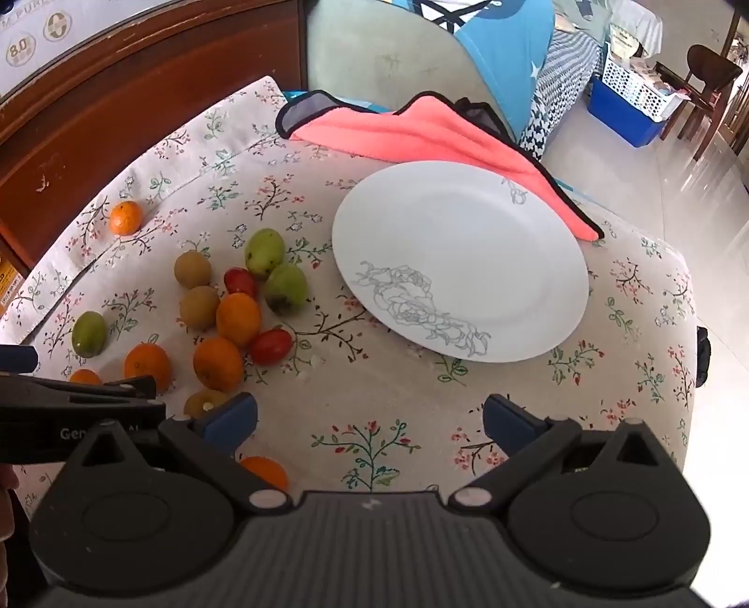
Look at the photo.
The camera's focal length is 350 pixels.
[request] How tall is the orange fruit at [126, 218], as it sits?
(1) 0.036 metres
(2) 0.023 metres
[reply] (2) 0.023 metres
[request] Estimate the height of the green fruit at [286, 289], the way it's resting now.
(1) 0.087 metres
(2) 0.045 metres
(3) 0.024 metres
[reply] (3) 0.024 metres
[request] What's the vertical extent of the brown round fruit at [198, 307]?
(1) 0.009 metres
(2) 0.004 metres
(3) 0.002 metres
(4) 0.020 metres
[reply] (4) 0.020 metres
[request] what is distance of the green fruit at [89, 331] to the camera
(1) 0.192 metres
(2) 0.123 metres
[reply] (1) 0.192 metres
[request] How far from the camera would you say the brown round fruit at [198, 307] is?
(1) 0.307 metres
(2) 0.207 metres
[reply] (2) 0.207 metres
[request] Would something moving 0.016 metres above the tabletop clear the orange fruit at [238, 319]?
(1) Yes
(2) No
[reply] (2) No
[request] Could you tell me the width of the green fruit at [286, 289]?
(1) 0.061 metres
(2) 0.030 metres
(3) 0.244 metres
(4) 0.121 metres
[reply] (2) 0.030 metres
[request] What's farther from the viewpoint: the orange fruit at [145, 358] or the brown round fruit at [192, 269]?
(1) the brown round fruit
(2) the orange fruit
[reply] (1) the brown round fruit
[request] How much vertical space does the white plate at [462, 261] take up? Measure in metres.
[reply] 0.016 metres
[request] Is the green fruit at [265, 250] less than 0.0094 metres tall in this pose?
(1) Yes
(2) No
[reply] (2) No
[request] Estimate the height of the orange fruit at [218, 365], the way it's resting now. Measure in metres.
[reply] 0.026 metres
